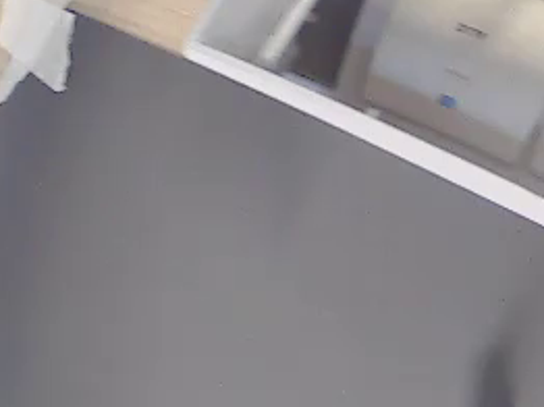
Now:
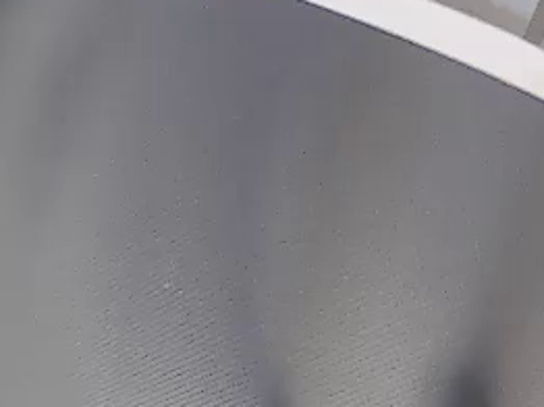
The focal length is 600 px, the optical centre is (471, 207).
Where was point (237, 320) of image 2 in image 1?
[376, 329]
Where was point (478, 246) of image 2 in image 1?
[502, 291]
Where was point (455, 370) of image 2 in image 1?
[490, 352]
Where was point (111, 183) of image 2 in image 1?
[292, 253]
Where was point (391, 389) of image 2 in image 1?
[457, 362]
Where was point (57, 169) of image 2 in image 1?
[241, 241]
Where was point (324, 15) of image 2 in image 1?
[424, 173]
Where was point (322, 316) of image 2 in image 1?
[424, 325]
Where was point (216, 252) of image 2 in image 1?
[366, 293]
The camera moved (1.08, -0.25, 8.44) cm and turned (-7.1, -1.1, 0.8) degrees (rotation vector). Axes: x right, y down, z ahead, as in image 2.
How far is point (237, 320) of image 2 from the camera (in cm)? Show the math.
Same point in image 1: (376, 329)
Lens distortion: too large to triangulate
Depth ≈ 7.7 cm
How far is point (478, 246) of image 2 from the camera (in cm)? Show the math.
Same point in image 1: (502, 291)
Lens distortion: small
With the camera's turn undone = (502, 291) rotated by (7.1, 1.1, -0.8) degrees = (514, 216)
Parallax in x = 514 - 478 = 36 px
Pixels from centre = 514 - 471 = 43 px
Depth = (focal length · move right - pixels from centre · move ahead) / parallax = (600 · 1.08 - 43 · 8.44) / 36 = (648 - 362.92) / 36 = 285.08 / 36 = 7.9 cm
